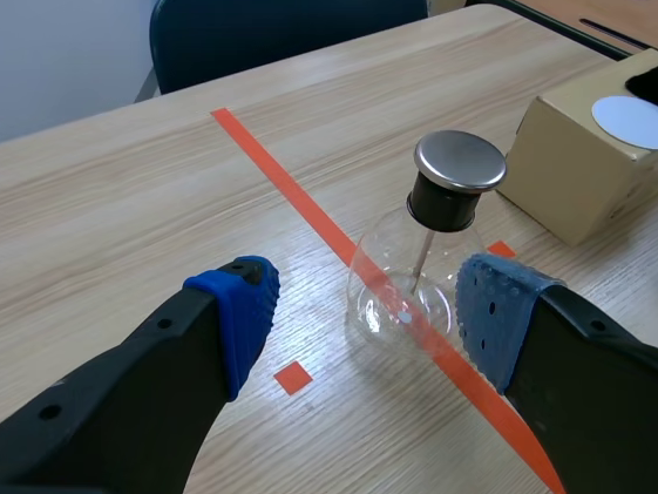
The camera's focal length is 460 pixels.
Check which of the spot at (36, 453) and the spot at (75, 282) is farther from the camera.
Farther: the spot at (75, 282)
Report the depth difference of the spot at (128, 79) with respect to the spot at (594, 129). Answer in cm.
Something like 105.4 cm.
Camera-to-spot at (601, 209) range? Answer in cm.
I'd estimate 37.5 cm.
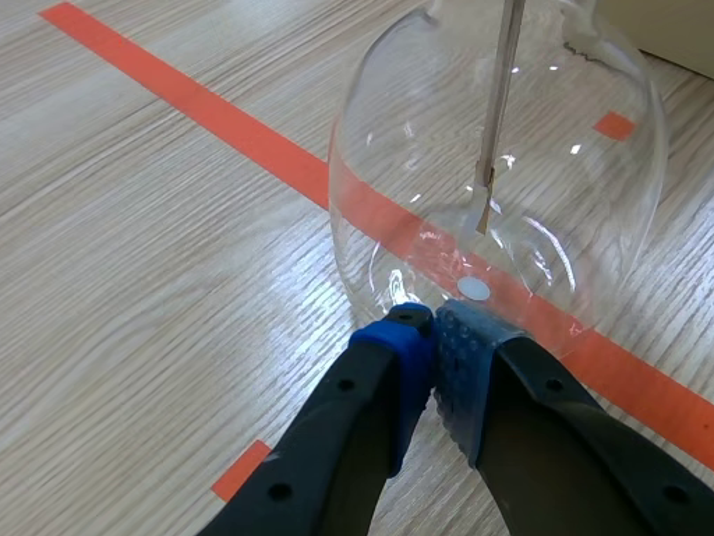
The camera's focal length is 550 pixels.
Check which of the spot at (455, 122) and the spot at (70, 518) is farther from the camera.
Farther: the spot at (70, 518)
Camera-to-spot at (62, 277) range? Answer in cm.
I'd estimate 22.1 cm.
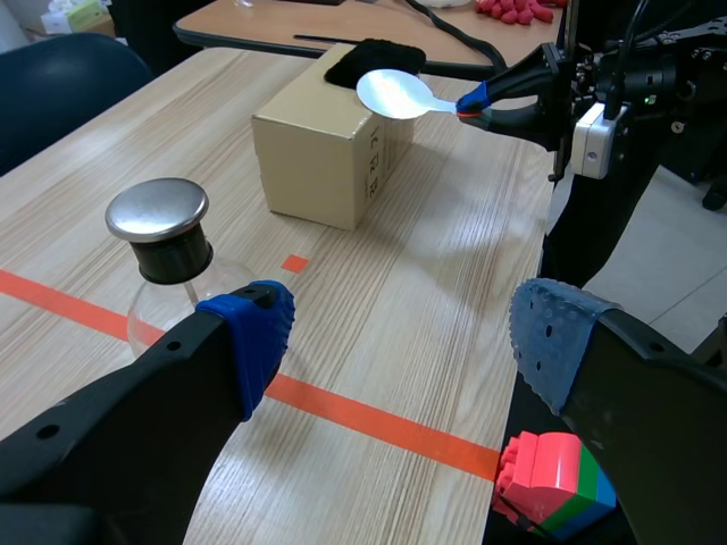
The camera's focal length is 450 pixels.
Check which of the spot at (331, 509) and the spot at (77, 376) is farther from the camera.
Farther: the spot at (77, 376)
Camera-to-spot at (340, 376) range? Answer in cm.
I'd estimate 32.7 cm.
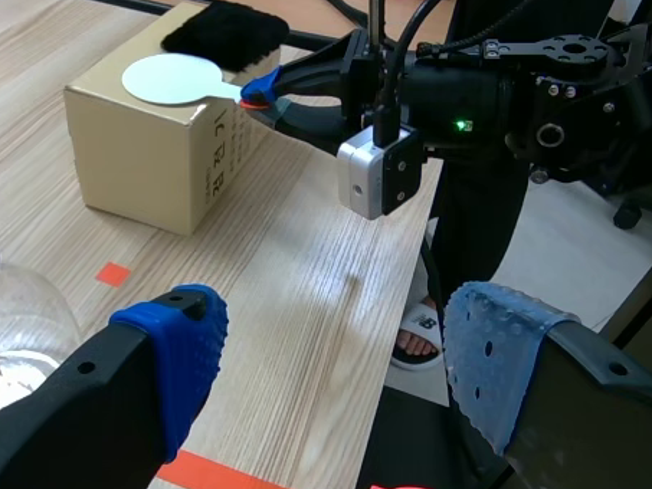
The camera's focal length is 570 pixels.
Check which of the spot at (248, 203) and the spot at (505, 121) is farther from the camera.
Farther: the spot at (248, 203)
Camera-to-spot at (570, 273) range? Answer in cm.
I'd estimate 159.8 cm.
